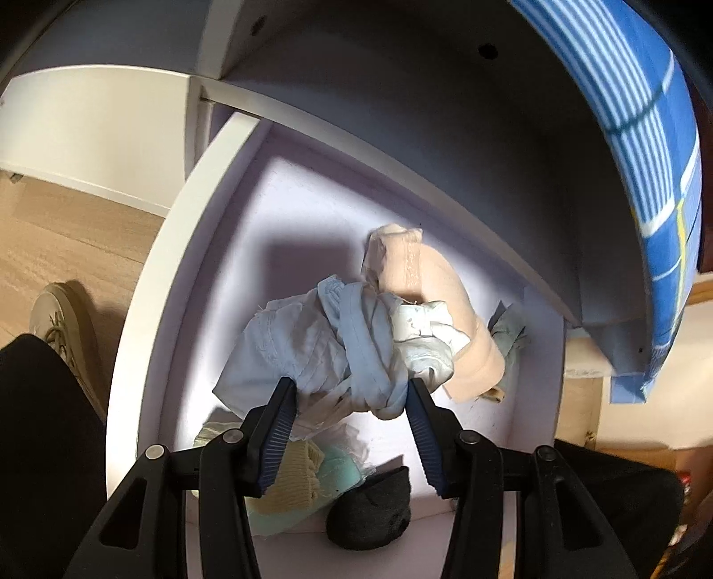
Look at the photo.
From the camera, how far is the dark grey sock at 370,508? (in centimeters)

17.6 centimeters

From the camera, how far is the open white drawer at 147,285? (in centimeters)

10.4 centimeters

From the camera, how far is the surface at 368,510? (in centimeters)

17.5 centimeters

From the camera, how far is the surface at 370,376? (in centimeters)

10.0 centimeters

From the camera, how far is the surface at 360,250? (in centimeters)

24.1 centimeters

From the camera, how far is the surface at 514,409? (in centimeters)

33.6 centimeters

